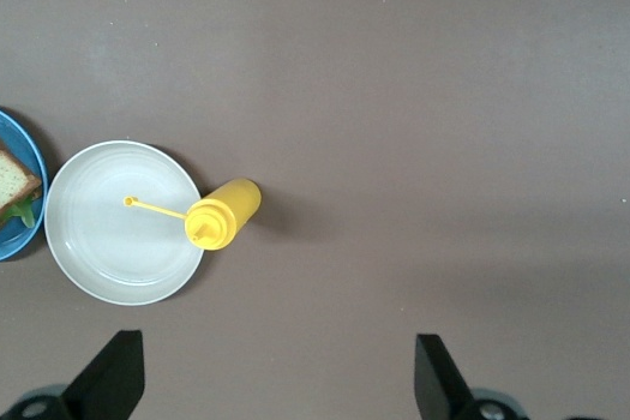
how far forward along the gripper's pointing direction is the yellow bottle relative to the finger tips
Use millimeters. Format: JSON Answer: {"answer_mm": 243}
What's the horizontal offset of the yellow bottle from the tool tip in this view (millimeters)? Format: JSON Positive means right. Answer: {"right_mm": -71}
